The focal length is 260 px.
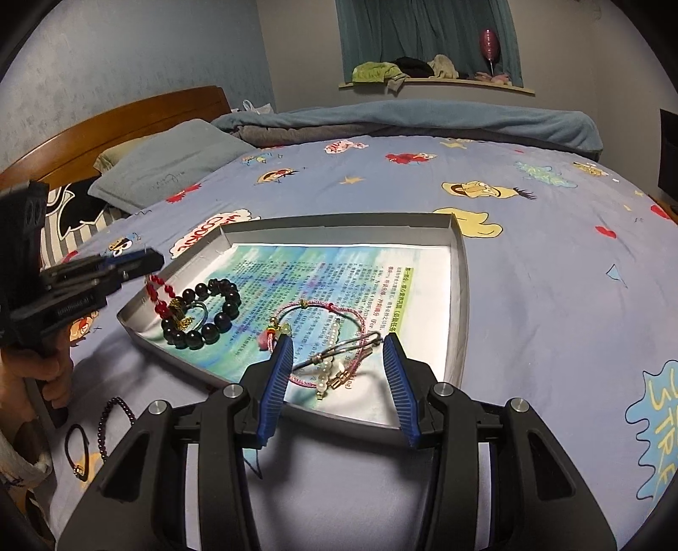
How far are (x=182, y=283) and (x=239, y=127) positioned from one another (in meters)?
1.187

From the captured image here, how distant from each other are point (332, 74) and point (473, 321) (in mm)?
2356

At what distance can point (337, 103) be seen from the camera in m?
1.885

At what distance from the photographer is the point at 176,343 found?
7.33 inches

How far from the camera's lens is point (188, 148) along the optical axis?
0.871 m

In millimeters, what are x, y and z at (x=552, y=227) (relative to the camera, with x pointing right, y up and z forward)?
(268, 63, 235)

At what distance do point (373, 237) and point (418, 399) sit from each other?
19.9 centimetres

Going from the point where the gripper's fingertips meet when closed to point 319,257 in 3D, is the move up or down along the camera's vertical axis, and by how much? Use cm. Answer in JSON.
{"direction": "up", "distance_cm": 5.8}

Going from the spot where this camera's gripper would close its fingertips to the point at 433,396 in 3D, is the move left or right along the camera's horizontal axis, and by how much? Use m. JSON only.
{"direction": "right", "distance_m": 0.030}

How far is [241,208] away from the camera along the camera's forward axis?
46.0cm

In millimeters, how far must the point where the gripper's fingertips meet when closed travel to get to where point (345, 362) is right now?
32

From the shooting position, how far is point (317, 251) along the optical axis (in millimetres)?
275

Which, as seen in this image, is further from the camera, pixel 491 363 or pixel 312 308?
pixel 312 308

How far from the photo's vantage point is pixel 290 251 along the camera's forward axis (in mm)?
289

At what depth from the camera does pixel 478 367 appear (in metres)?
0.132

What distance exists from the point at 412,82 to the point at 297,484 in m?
2.303

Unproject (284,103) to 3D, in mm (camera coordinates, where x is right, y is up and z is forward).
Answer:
(-477, 1636, 2015)

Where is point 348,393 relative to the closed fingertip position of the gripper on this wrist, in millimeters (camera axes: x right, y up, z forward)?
(6, -29, 9)

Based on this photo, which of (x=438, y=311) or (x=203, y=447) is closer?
(x=203, y=447)

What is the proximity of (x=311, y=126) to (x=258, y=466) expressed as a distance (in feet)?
3.821

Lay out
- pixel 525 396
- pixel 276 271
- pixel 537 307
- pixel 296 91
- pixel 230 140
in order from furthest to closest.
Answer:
1. pixel 296 91
2. pixel 230 140
3. pixel 276 271
4. pixel 537 307
5. pixel 525 396

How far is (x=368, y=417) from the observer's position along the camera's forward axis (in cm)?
12.3

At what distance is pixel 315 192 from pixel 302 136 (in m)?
0.720

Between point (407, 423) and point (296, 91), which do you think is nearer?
point (407, 423)

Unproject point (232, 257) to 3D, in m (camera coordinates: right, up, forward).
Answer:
(-0.130, 0.027, 0.312)

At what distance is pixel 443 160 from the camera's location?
52.7 cm

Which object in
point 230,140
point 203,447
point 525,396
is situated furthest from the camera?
point 230,140
